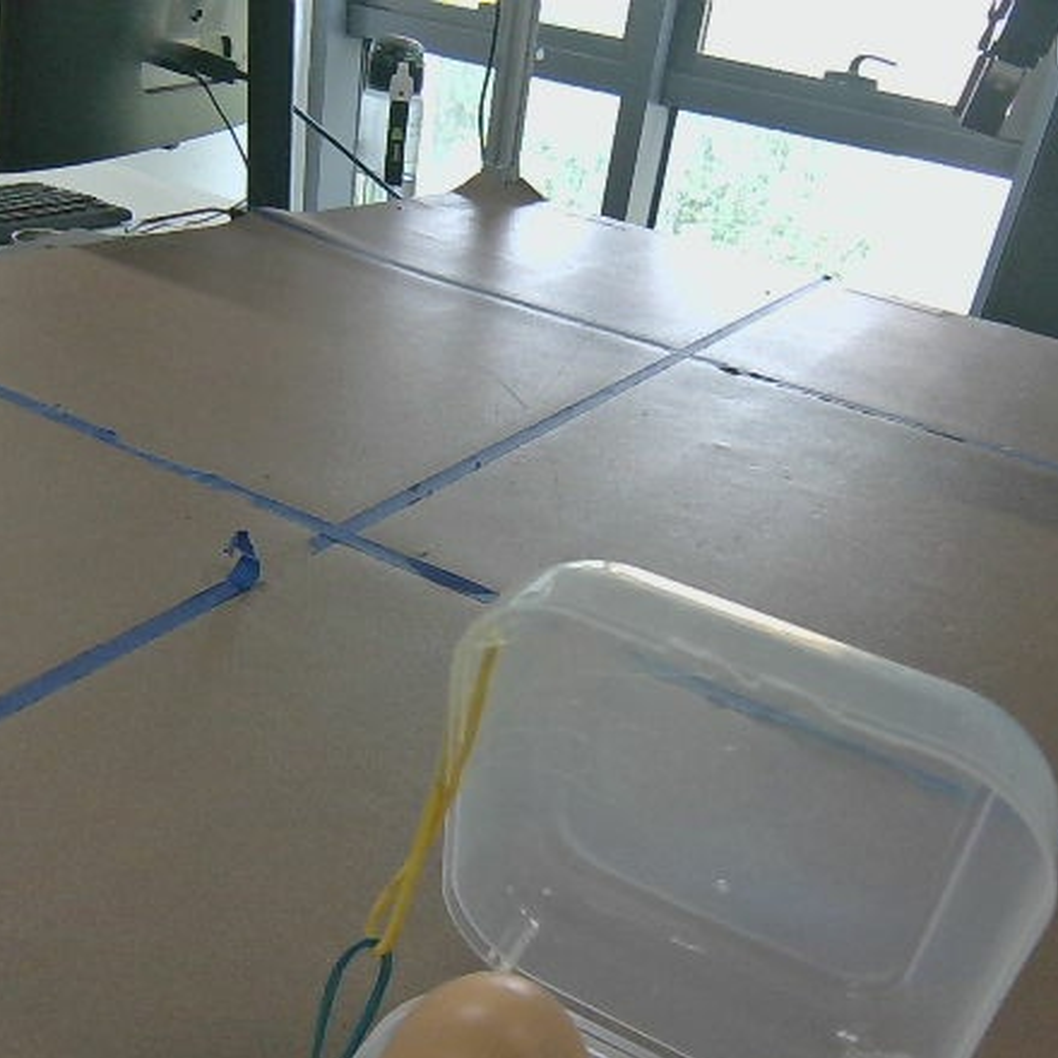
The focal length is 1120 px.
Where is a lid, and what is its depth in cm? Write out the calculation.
Pixel: (751, 845)
Endpoints: (448, 746), (1028, 961)
Size in the image = sqrt((1028 - 448)^2 + (961 - 746)^2) = 619 px
Real size ≈ 11.1 cm
Depth = focal length * real size / size in the image = 1120 * 11.1 / 619 = 20.1 cm
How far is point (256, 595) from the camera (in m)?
0.434
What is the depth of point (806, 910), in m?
0.229
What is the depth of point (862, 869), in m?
0.217
